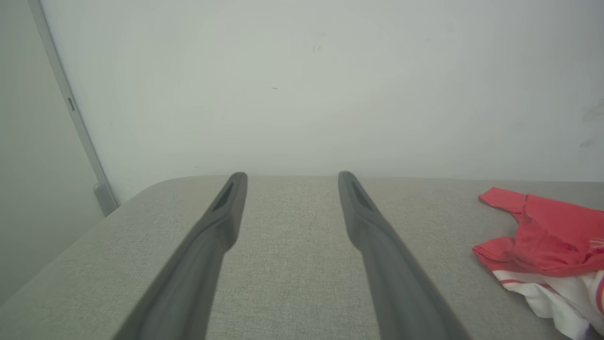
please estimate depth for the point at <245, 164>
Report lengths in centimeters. 70.7
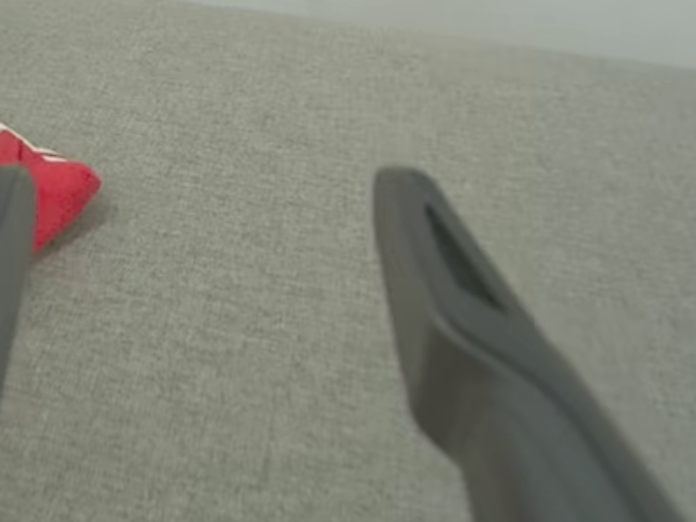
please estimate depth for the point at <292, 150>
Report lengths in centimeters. 31.4
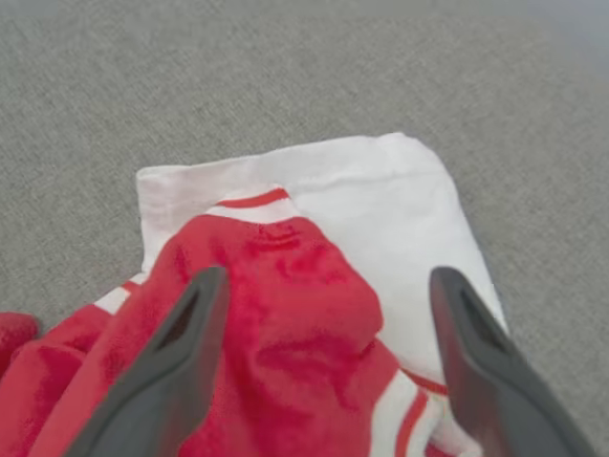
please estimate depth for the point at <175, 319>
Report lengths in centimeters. 9.0
